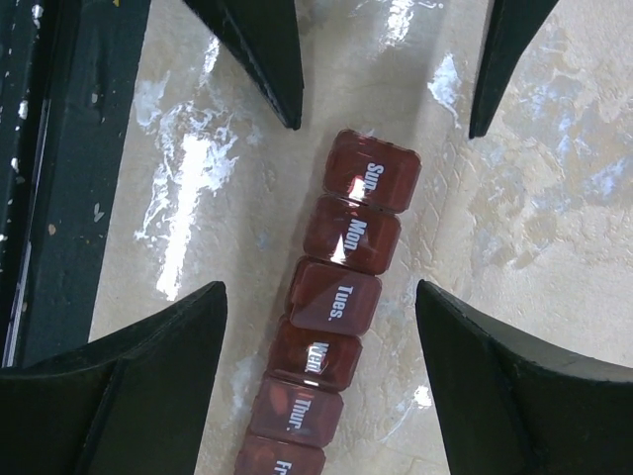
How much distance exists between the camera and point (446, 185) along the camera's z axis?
195mm

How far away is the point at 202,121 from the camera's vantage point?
0.179 m

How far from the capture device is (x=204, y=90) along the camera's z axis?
0.178m

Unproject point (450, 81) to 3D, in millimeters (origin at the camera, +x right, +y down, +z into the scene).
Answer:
(62, -79, 189)

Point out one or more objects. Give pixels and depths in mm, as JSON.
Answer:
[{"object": "strip", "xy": [342, 287], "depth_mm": 167}]

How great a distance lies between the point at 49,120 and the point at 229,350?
135 mm

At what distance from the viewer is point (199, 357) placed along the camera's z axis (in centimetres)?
11.5

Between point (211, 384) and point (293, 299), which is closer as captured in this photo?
point (211, 384)

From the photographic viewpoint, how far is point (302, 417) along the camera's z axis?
0.177 metres

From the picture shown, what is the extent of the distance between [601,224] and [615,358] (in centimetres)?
7.8

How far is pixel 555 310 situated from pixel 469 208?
7.6 cm

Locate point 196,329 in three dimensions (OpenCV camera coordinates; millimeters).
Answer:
(-37, 25, 113)

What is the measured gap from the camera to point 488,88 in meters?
0.120

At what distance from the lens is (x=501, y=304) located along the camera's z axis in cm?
20.6

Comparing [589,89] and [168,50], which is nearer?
[168,50]

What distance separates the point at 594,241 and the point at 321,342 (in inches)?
6.19

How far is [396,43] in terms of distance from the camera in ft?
0.603
